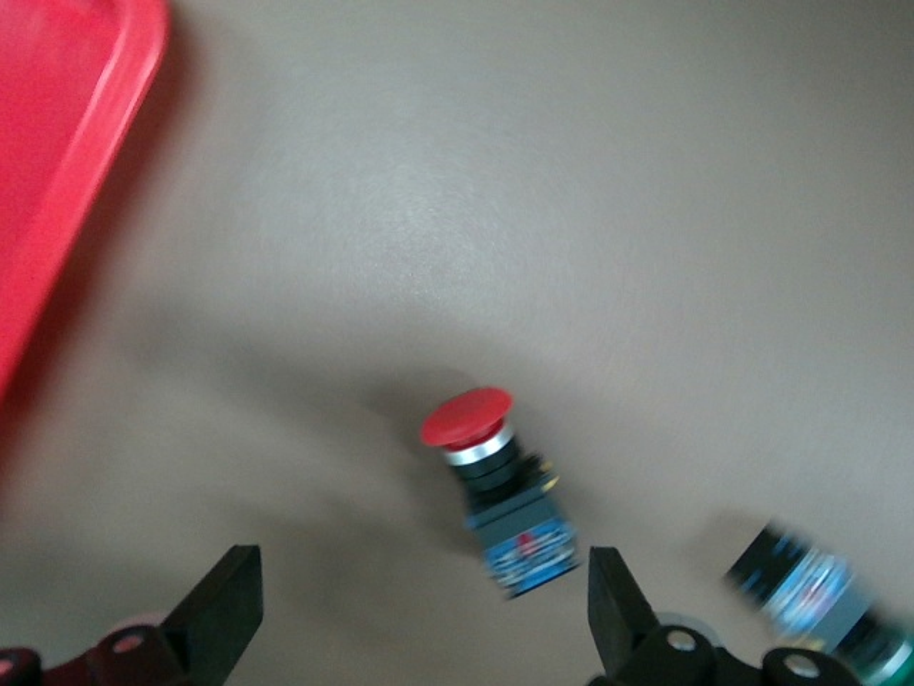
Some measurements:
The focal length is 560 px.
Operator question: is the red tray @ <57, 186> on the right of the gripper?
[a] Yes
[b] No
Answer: b
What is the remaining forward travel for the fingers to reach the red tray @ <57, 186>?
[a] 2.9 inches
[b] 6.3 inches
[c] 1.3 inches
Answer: c
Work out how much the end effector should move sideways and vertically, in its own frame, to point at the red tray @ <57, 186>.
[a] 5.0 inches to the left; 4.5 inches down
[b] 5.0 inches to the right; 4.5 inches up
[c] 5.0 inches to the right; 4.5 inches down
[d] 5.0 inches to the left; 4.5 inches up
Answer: d
